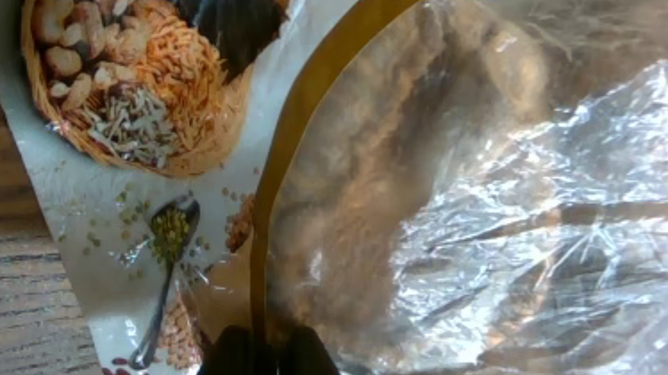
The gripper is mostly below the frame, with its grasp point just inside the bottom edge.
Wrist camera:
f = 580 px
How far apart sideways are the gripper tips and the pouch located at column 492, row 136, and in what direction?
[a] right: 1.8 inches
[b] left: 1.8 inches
[a] right: 1.8 inches

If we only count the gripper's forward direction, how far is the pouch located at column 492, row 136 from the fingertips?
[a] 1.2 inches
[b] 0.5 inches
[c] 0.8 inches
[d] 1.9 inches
[a] 1.2 inches

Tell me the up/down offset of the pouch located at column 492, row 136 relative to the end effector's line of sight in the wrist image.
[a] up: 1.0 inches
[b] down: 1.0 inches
[a] up: 1.0 inches

